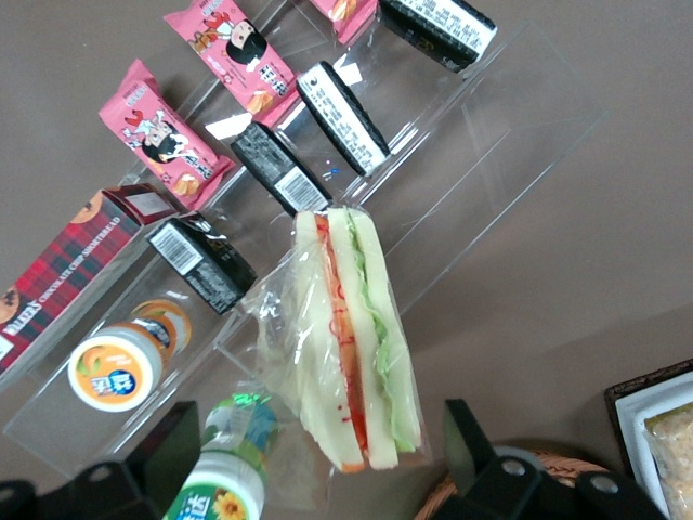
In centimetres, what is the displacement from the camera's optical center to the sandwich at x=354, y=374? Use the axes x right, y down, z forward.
0.2, 5.7, 20.9

